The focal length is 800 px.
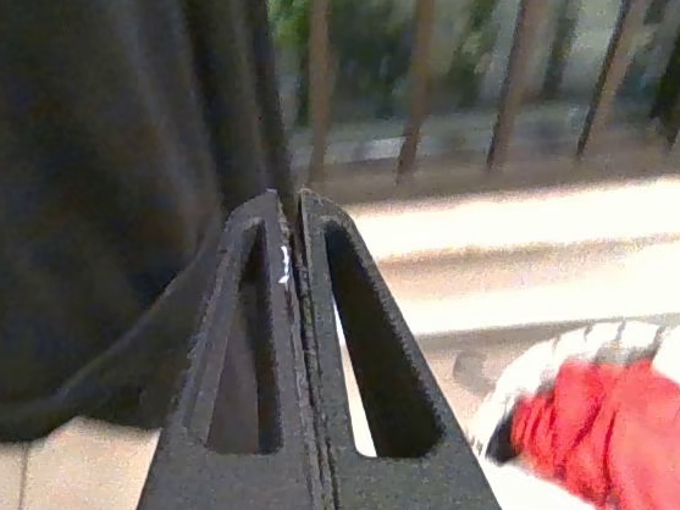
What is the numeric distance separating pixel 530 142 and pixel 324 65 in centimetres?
32.8

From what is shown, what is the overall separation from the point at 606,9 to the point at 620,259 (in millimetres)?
378

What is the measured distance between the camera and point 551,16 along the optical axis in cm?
104.8

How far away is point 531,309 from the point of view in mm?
1307

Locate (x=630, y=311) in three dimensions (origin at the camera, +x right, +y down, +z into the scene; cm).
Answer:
(45.4, 8.9, 134.4)

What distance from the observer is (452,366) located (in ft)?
4.196

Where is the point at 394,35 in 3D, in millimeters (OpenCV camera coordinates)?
(67, -283, 1043)

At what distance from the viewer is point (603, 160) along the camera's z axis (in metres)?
1.163

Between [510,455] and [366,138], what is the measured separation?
496 millimetres

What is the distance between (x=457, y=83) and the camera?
3.667ft

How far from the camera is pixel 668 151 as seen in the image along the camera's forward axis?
3.846 feet

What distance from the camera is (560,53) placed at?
3.596 feet

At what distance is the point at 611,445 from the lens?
83.4 cm

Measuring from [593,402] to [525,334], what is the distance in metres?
0.457

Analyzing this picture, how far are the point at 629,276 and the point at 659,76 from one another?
303 millimetres

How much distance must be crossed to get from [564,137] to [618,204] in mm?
119

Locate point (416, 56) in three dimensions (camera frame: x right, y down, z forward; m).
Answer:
(0.095, -0.257, 1.051)

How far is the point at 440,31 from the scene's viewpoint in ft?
3.412
